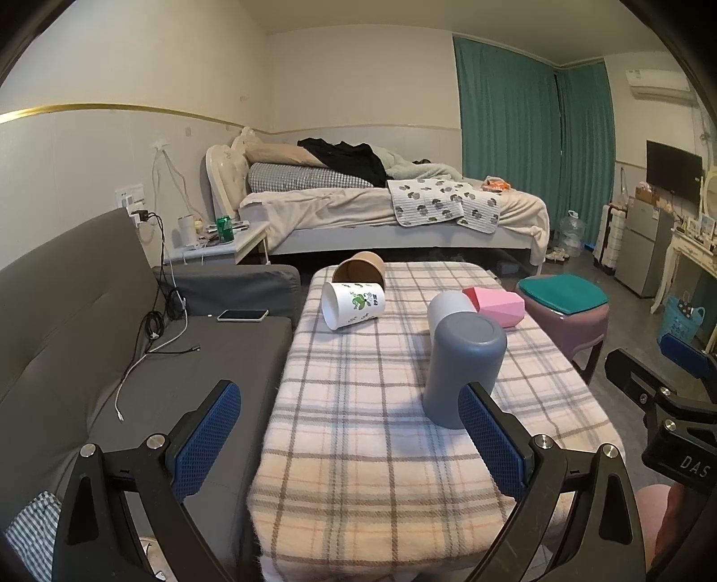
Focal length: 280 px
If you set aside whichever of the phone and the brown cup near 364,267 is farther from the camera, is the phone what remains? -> No
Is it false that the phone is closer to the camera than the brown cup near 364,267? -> Yes
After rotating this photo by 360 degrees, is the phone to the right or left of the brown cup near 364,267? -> Left
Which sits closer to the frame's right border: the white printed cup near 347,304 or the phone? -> The white printed cup
